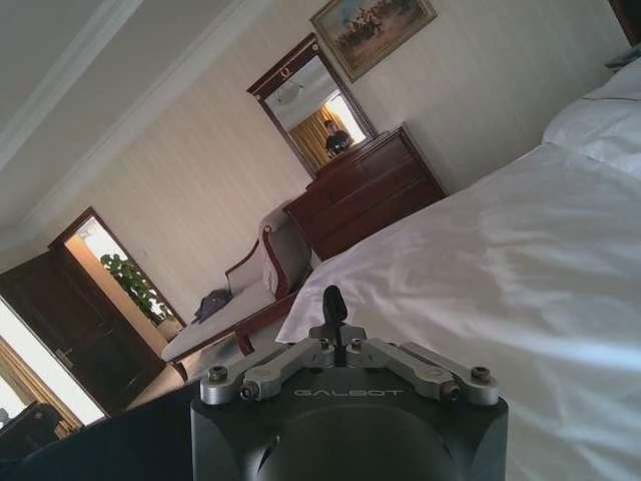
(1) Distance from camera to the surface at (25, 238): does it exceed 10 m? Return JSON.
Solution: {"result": false}
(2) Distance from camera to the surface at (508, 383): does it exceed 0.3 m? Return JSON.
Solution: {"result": true}
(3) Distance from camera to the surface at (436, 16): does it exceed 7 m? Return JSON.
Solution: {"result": false}
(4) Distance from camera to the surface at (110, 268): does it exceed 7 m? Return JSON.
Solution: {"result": false}
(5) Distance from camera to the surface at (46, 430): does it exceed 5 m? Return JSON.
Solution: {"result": false}
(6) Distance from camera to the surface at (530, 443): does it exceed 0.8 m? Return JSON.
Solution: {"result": false}
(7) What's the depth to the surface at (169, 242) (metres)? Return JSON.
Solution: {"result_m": 4.24}
